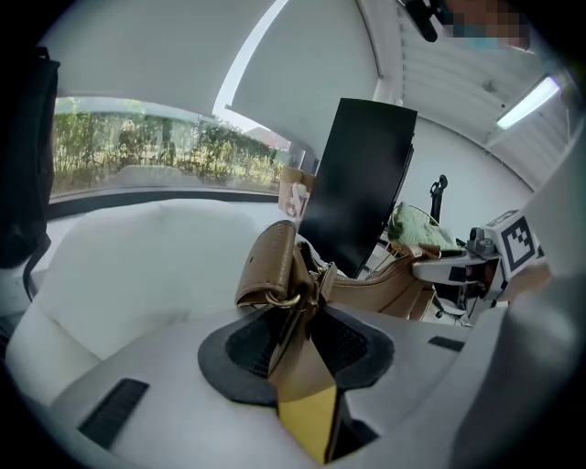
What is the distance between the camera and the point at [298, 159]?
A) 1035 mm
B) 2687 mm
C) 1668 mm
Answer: A)
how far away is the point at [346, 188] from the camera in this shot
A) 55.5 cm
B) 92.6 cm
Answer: A)
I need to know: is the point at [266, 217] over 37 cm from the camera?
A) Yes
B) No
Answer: A)
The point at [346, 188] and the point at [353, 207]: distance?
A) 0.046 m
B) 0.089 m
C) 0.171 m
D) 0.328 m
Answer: B)
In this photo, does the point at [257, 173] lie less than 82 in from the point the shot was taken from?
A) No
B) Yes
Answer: B)
